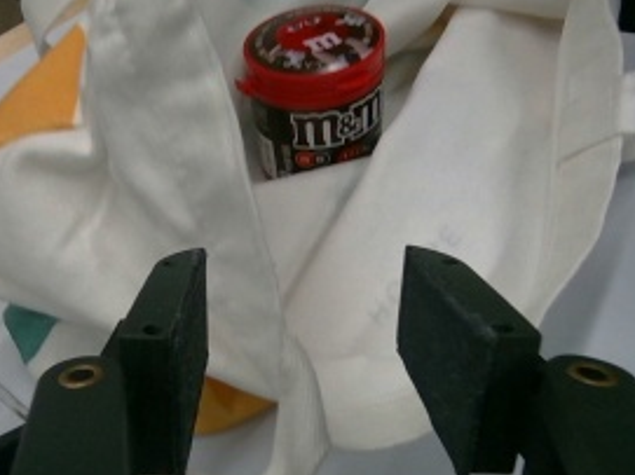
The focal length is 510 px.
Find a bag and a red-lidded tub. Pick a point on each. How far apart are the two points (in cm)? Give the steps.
Bag: pixel (99, 179), depth: about 17.8 cm
Red-lidded tub: pixel (312, 50), depth: about 21.7 cm
Difference across the image: about 10.0 cm
Depth difference = 21.7 - 17.8 = 3.9 cm
Total distance = sqrt(difference across the image^2 + depth difference^2) = sqrt(10.0^2 + 3.9^2) = 10.7 cm
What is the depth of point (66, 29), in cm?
22.5
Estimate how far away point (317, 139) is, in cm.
23.2
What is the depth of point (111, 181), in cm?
17.7
